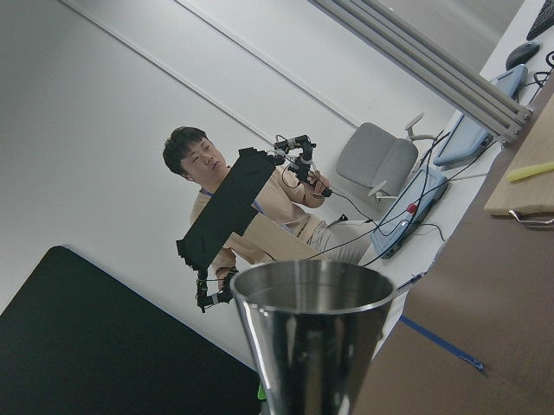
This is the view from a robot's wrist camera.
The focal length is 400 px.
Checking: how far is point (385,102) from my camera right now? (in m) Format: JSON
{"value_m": 2.73}
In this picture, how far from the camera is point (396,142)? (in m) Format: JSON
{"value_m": 2.57}
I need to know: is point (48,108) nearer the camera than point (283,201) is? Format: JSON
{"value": false}
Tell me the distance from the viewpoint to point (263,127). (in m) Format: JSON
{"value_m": 2.63}
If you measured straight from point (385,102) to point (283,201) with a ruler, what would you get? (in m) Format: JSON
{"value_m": 1.39}
